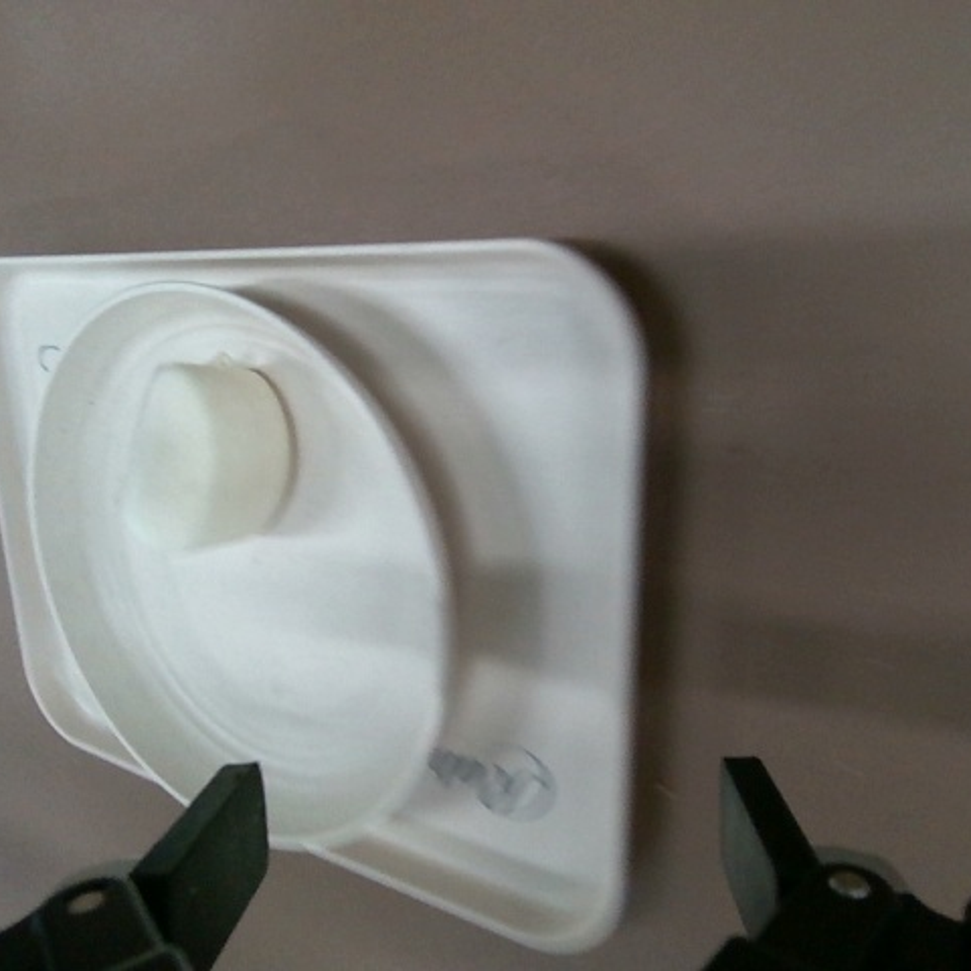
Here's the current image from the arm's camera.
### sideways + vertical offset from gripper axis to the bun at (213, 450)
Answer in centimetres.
Left: 9 cm and up: 6 cm

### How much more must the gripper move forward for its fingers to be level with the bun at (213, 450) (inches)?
~4 in

